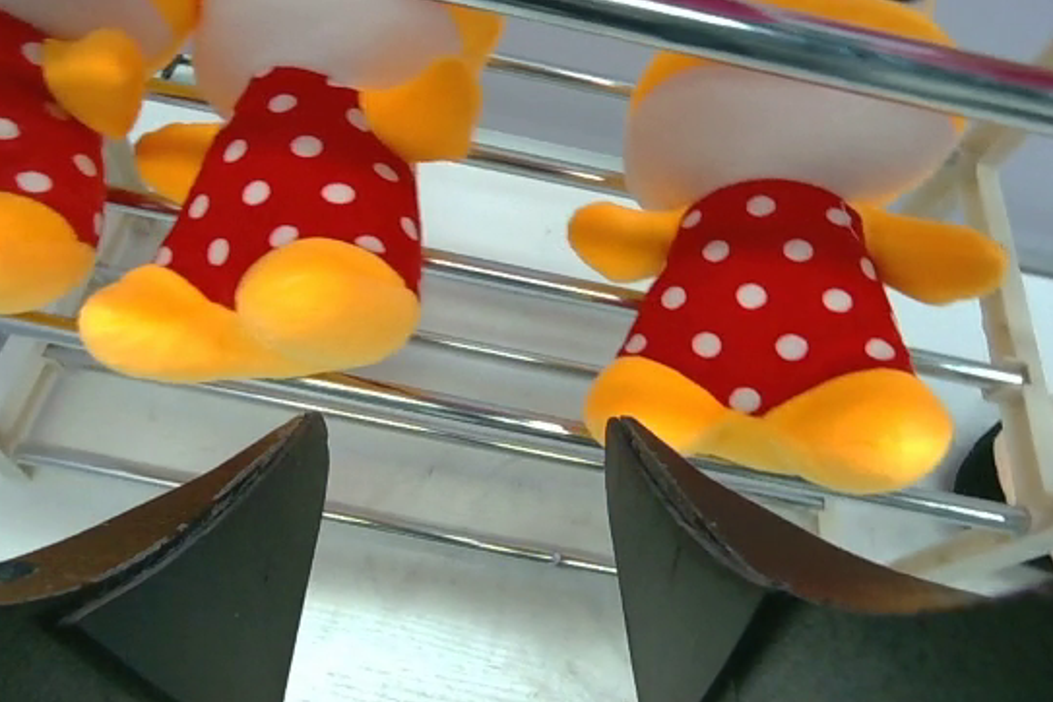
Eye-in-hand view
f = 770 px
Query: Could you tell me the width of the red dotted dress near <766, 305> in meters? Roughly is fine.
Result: Approximately 0.08 meters.
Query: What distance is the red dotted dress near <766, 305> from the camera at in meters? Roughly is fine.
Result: Approximately 0.22 meters.
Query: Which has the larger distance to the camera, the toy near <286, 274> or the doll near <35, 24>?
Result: The doll.
